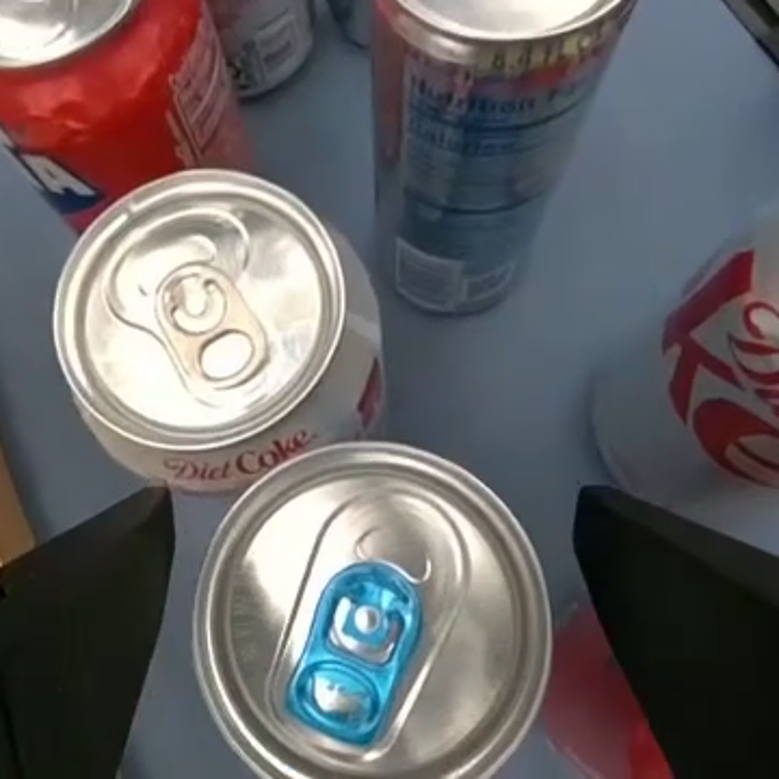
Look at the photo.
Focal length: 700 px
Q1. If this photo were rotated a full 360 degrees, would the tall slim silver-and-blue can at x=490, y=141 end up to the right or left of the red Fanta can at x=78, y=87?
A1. right

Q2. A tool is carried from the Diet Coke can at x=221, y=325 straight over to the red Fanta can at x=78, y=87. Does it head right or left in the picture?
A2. left

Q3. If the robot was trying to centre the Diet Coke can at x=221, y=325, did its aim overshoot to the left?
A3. no

